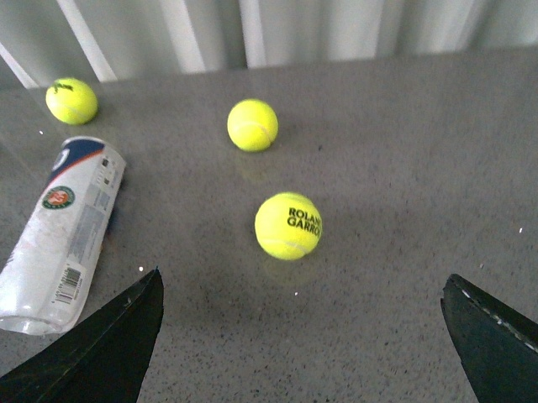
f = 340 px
- If someone said the tennis ball at (x=288, y=218) is to the right of the can at (x=47, y=273) in this photo, would they be wrong?
(A) no
(B) yes
- A
- Gust hitting the can at (x=47, y=273) on its centre-facing side: would it move right or left in the photo?
(A) right
(B) left
- B
